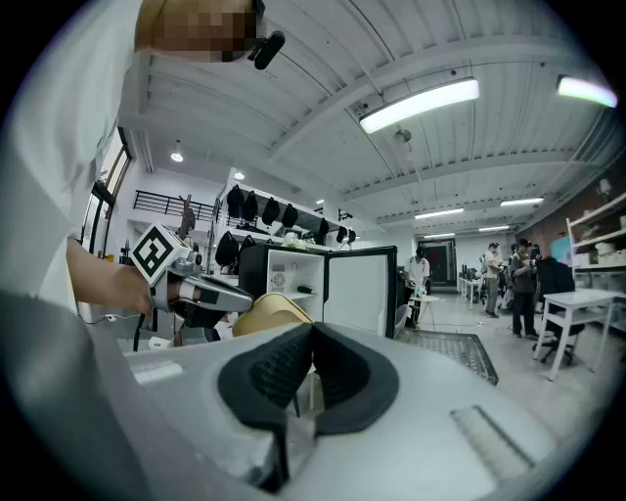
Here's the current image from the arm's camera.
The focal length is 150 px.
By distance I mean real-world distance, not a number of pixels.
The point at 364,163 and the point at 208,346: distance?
295.5 cm
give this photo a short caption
gripper's view of a busy workshop
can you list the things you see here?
there's a gripper with black fingers, a marker cube, a yellowish object, an open box with a door, hanging black items, white tables, shelves, ceiling lights and some people.
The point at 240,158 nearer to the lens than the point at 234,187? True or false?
false
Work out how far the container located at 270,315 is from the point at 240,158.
237.5 cm
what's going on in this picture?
a fisheye view from a gripper shows a bright workshop with an open cabinet-like box, a second hand-held gripper with a black and white marker cube beside a yellowish object, and people in the background.
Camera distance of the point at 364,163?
235.0 cm
